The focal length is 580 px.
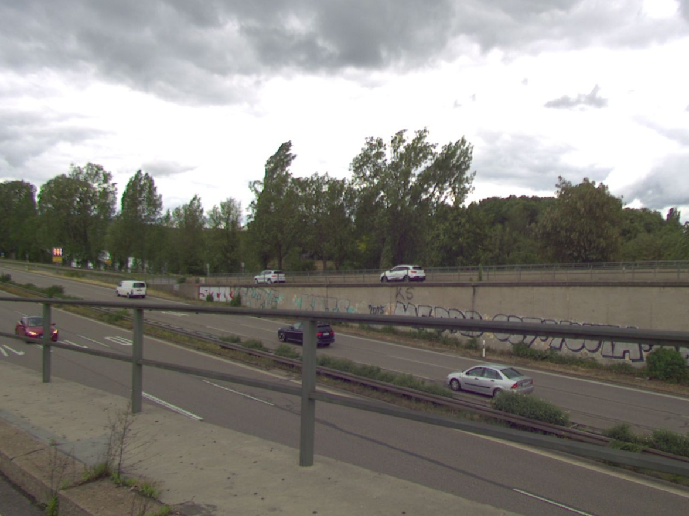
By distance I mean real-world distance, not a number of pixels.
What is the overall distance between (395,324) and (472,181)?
2938cm

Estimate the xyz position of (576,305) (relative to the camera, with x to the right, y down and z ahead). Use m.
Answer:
(14.16, 2.81, 34.48)

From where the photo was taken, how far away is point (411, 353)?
130 feet

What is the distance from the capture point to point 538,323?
120ft

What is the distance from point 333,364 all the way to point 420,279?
66.8 feet

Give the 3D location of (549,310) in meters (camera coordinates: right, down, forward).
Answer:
(12.97, 3.24, 35.90)

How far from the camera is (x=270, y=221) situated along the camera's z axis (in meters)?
68.0

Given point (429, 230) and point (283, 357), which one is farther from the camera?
point (429, 230)

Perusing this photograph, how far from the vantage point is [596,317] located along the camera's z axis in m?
33.5

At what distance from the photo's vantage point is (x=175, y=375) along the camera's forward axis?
1218 inches

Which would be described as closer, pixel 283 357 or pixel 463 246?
pixel 283 357

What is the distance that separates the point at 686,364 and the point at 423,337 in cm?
1837

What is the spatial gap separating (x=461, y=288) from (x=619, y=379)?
42.2 feet

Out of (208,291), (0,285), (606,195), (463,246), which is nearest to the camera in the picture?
(606,195)

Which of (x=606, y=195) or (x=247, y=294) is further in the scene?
(x=247, y=294)

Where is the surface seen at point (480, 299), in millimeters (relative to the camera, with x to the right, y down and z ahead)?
(9433, 2765, 39832)

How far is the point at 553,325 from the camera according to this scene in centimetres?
3567

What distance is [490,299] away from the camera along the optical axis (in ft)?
129

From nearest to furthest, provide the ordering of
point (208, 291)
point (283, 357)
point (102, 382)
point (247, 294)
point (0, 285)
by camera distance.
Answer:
point (102, 382) < point (283, 357) < point (247, 294) < point (208, 291) < point (0, 285)

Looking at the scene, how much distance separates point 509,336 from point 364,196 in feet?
94.2

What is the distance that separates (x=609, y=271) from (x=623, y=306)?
7.58m

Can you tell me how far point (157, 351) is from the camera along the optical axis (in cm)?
3811

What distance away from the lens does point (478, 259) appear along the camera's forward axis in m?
52.1
